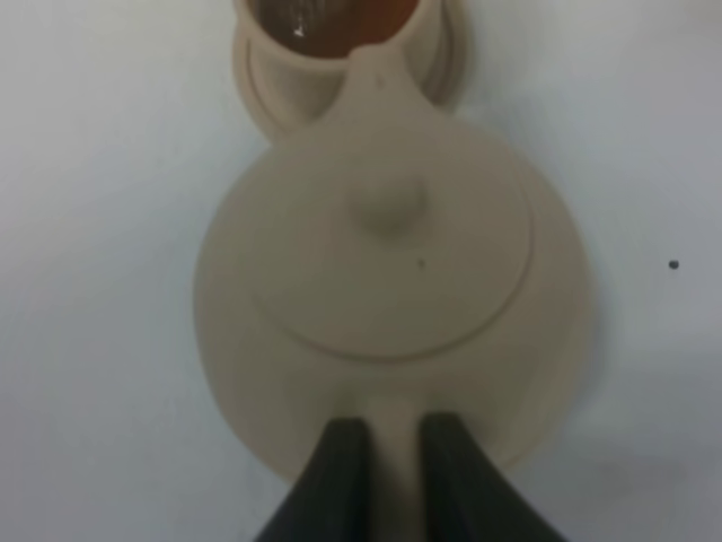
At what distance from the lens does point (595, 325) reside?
199 mm

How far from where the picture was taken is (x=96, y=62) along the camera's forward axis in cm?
22.1

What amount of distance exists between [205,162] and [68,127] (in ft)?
0.15

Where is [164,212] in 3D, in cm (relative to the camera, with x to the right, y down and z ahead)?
(-6.1, -1.9, 21.3)

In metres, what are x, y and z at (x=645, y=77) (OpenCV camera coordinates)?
(0.088, -0.060, 0.210)

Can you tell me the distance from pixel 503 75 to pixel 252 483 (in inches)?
5.72

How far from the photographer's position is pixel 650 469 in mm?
194

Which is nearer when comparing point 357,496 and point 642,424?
point 357,496

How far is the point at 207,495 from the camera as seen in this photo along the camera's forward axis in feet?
0.66

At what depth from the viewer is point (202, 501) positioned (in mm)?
201

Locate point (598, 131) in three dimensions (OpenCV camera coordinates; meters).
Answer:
(0.073, -0.044, 0.208)

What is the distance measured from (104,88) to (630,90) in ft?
0.54

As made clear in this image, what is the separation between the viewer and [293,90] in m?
0.20

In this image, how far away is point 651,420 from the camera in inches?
7.70

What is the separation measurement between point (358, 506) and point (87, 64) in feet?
0.61

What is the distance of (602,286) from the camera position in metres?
0.20

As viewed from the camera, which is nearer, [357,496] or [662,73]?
[357,496]

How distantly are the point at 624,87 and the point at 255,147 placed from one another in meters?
0.12

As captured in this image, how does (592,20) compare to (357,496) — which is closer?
(357,496)

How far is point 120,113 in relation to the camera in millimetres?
218
